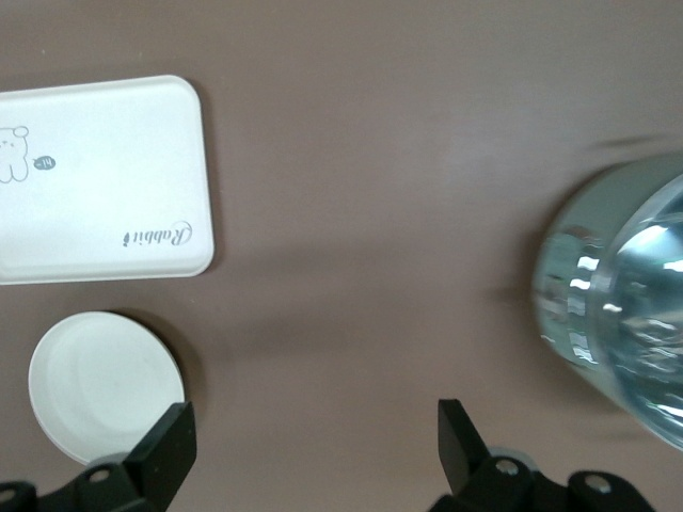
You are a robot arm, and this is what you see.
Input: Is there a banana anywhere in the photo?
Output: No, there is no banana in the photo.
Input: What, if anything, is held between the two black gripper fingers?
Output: Nothing between the fingers
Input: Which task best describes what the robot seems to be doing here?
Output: Possibly picking up or placing a tabletop item
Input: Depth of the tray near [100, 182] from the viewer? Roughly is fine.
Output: 18 inches
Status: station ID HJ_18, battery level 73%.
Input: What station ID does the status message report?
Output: HJ_18
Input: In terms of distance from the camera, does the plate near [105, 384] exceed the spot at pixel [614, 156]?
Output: Yes
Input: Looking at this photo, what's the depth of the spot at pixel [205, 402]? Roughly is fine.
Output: 19 inches
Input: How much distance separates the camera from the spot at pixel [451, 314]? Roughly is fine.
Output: 18 inches
